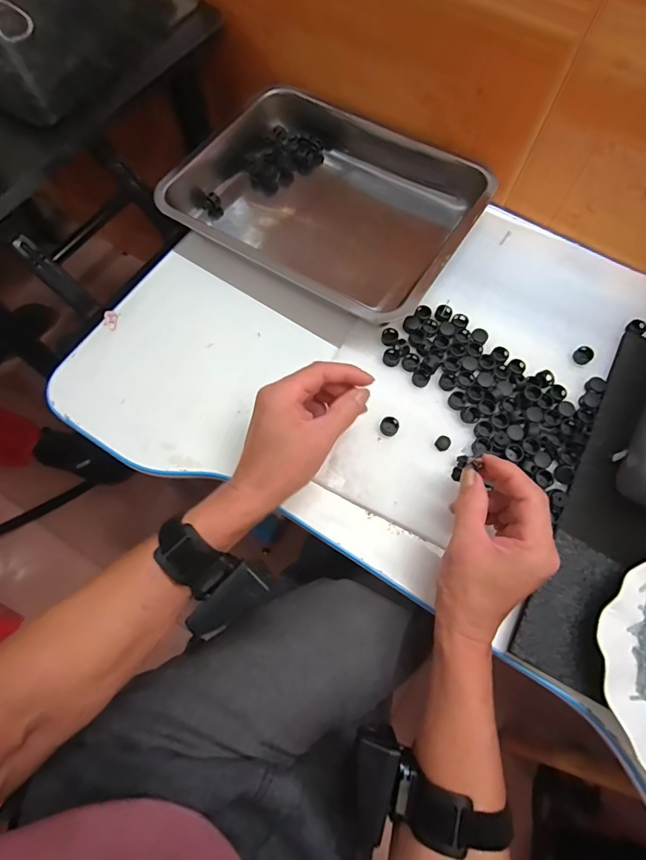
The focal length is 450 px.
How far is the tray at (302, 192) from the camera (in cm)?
51.2
